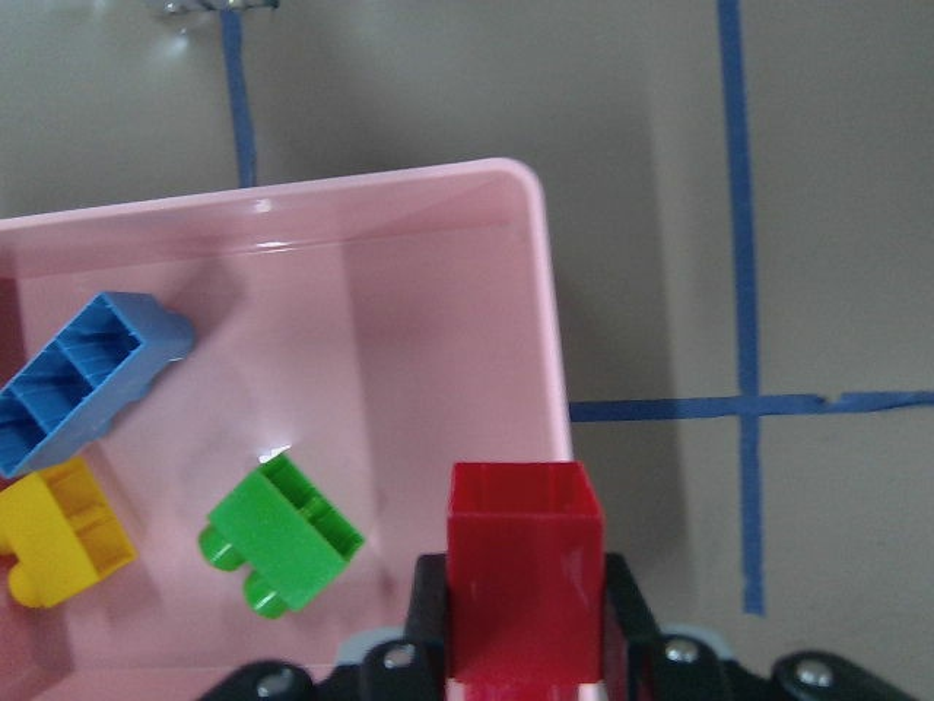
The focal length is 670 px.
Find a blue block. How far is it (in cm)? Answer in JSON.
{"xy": [102, 361], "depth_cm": 30.6}
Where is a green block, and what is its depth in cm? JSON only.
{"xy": [273, 525], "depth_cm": 31.5}
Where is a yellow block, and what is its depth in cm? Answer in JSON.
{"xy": [66, 539], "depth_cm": 33.2}
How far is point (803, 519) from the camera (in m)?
0.325
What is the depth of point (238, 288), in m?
0.343
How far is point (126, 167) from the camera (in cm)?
34.8
